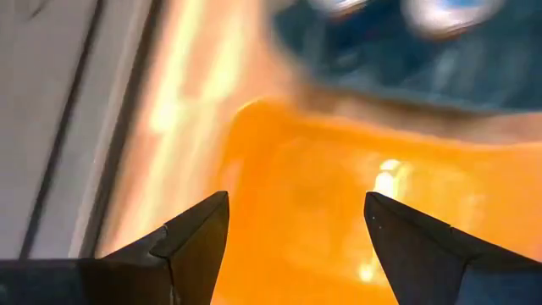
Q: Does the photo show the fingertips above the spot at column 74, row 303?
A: yes
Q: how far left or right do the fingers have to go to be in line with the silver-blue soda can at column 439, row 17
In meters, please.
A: right: 0.106
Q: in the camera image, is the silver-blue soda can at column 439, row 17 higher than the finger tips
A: yes
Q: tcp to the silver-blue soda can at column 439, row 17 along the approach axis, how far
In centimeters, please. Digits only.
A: 11.7
